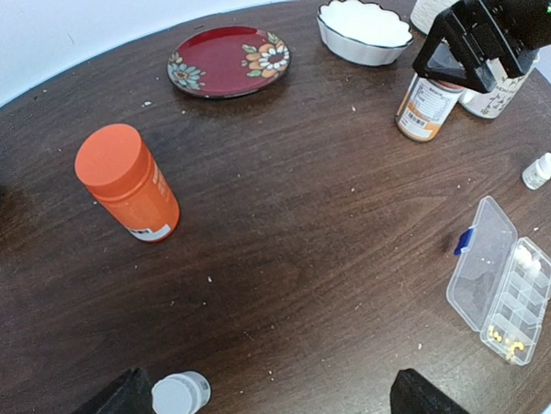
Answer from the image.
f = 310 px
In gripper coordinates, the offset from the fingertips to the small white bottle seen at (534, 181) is 334 millimetres to the right, 24 millimetres up and 230 millimetres forward.
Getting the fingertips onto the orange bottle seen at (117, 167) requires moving 101 millimetres to the left, 49 millimetres up and 118 millimetres forward.
